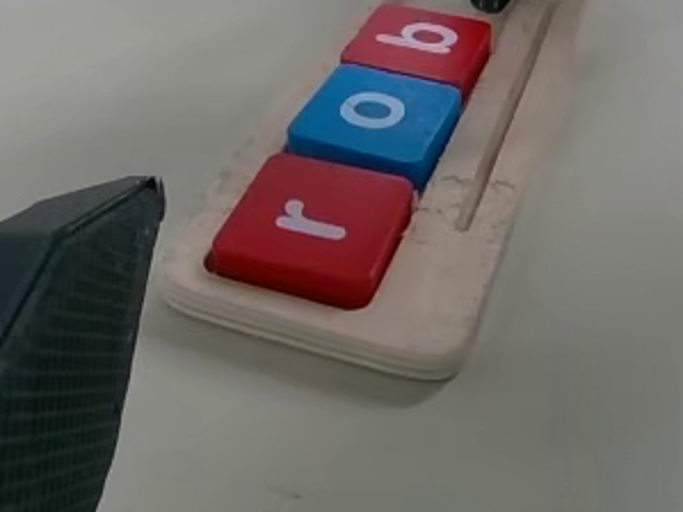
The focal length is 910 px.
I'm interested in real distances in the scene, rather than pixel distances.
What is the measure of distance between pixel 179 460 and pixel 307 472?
20 millimetres

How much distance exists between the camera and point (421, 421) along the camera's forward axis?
152 millimetres

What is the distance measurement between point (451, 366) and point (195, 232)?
0.06 meters

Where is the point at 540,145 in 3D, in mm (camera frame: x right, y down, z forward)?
(43, -24, 192)

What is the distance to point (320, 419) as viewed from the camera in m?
0.15

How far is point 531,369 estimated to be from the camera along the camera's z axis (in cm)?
15.8

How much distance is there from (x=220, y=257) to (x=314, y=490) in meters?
0.04

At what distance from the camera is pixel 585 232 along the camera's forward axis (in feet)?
0.60

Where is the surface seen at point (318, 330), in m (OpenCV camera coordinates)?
(-0.004, 0.013, 0.157)

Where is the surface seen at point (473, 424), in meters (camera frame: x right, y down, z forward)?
(0.022, 0.028, 0.151)

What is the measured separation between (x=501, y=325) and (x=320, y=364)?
0.03 m

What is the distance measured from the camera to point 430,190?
179 millimetres

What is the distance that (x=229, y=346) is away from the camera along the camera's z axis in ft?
0.54

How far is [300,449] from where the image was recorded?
149mm

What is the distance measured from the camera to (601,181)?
194mm

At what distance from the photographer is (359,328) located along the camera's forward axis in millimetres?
155

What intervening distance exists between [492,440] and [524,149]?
0.07 meters

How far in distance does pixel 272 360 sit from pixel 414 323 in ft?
0.09
